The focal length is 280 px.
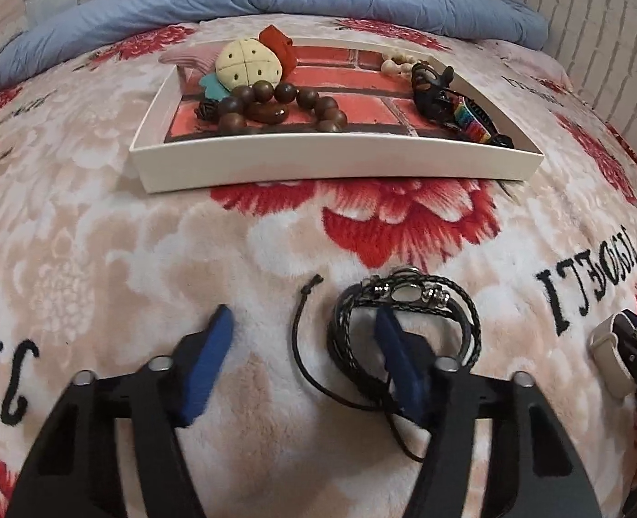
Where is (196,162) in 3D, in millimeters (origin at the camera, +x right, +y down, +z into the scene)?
(-67, -52, 138)

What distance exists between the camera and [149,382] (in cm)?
6.3

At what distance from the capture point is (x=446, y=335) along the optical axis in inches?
4.95

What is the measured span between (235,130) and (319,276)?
113mm

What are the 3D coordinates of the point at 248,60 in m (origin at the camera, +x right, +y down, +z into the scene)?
(-0.057, -0.165, 0.187)

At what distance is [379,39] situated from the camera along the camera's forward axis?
0.401 metres

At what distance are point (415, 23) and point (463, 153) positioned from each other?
0.735m

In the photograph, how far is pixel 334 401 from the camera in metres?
0.106

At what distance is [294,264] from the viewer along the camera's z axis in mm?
140

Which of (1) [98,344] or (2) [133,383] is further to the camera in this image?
(1) [98,344]

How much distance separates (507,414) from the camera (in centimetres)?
5.9

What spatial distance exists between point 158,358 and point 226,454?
5.1cm

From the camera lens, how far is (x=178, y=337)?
0.368ft

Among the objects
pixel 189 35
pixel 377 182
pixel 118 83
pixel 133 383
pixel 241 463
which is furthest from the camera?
pixel 189 35

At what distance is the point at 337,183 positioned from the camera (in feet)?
0.572

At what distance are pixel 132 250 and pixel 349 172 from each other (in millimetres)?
138

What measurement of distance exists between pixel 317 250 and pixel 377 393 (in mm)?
77

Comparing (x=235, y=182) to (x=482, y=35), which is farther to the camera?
(x=482, y=35)

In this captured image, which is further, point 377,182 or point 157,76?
point 157,76

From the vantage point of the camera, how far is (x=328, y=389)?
10.8 cm

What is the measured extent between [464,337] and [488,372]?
0.098 feet

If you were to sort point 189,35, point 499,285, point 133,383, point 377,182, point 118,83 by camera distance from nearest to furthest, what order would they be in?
point 133,383, point 499,285, point 377,182, point 118,83, point 189,35

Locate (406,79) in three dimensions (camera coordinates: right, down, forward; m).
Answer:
(0.112, -0.218, 0.285)
